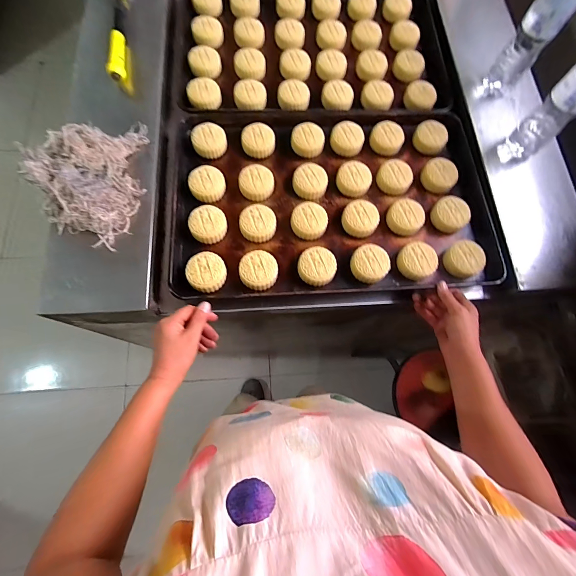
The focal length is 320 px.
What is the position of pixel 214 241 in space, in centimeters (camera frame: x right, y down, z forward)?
(-13.5, -8.5, 58.2)

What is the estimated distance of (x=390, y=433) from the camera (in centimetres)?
29.3

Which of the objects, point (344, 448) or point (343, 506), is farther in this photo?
point (344, 448)

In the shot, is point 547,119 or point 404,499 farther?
point 547,119

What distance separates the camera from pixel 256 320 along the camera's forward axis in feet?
4.515

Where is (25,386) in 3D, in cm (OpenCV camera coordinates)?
(-116.7, 43.7, 141.2)

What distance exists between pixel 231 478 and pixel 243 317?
3.655 ft

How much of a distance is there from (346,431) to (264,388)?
1.108 metres

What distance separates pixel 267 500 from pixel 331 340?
120.0 centimetres

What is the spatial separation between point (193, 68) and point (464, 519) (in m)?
0.854

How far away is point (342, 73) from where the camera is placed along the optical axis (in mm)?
715

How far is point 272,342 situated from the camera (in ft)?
4.590

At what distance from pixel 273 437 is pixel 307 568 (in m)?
0.105

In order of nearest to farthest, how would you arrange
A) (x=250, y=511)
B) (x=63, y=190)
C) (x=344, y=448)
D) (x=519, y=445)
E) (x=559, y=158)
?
1. (x=250, y=511)
2. (x=344, y=448)
3. (x=519, y=445)
4. (x=63, y=190)
5. (x=559, y=158)

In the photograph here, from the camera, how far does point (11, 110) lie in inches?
71.03

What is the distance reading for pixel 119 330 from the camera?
68.0 centimetres

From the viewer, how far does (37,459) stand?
140.3 centimetres

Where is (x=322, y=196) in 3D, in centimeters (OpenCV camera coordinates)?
(6.8, -18.2, 62.9)

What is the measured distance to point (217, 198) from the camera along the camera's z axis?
2.008 feet

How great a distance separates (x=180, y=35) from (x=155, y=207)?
1.404ft

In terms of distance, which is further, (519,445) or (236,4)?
(236,4)

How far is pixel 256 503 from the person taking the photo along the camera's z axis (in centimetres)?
23.3

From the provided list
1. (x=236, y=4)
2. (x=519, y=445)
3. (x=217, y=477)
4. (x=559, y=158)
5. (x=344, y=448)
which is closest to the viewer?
(x=217, y=477)
